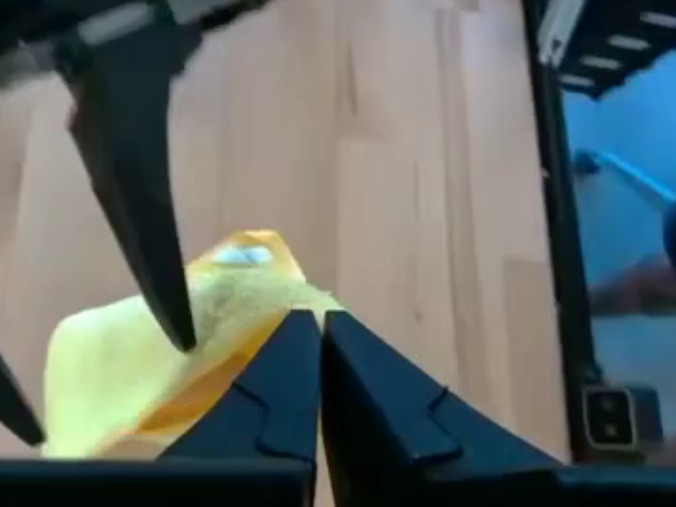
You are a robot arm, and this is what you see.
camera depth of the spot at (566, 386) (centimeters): 51.3
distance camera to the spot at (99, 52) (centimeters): 13.8
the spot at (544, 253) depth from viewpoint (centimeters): 53.9
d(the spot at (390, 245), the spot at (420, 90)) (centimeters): 14.7
